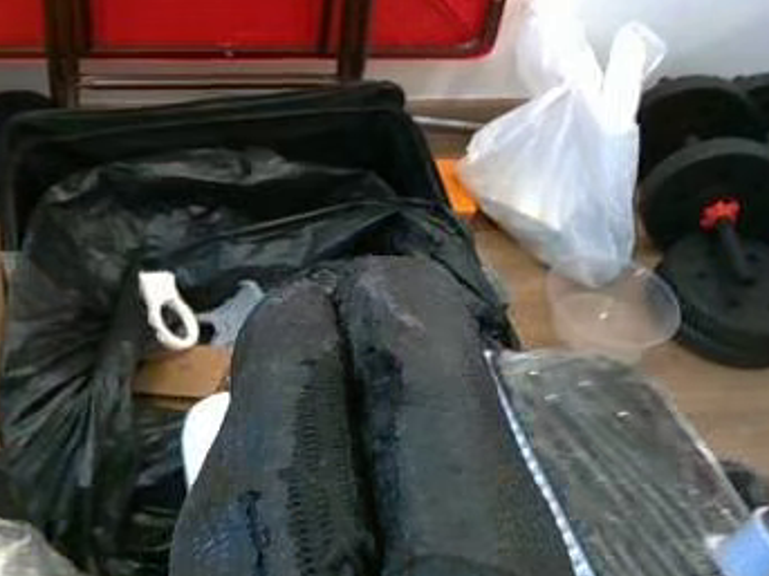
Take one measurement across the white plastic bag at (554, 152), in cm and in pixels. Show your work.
Real size: about 34.1 cm
Endpoints: (538, 255), (576, 18)
Size in the image = sqrt((576 - 538)^2 + (255 - 18)^2) = 240 px
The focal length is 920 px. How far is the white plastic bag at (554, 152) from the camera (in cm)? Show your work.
Distance = focal length * real size / size in the image = 920 * 34.1 / 240 = 130.7 cm
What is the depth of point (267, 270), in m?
0.990
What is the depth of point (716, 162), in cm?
122.8
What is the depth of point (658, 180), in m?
1.258
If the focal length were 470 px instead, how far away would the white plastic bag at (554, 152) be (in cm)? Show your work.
Distance = focal length * real size / size in the image = 470 * 34.1 / 240 = 66.8 cm
